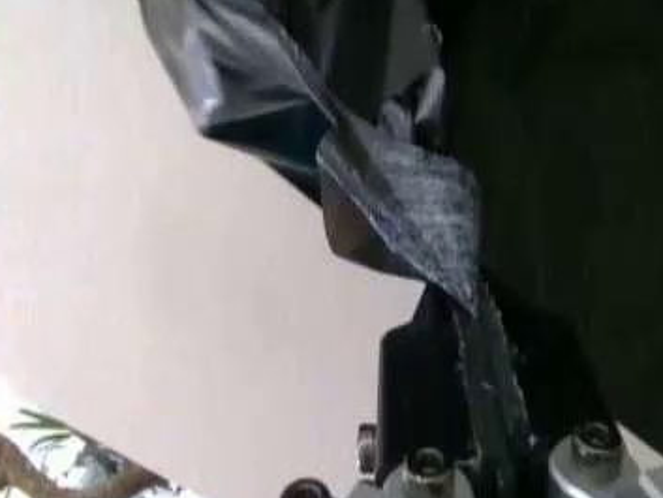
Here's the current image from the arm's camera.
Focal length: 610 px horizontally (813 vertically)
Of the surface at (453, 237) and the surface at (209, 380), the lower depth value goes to the surface at (453, 237).
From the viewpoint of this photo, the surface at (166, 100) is 40.6 cm away.
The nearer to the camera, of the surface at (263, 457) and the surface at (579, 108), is the surface at (579, 108).
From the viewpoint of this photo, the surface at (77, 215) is 48.1 cm away.
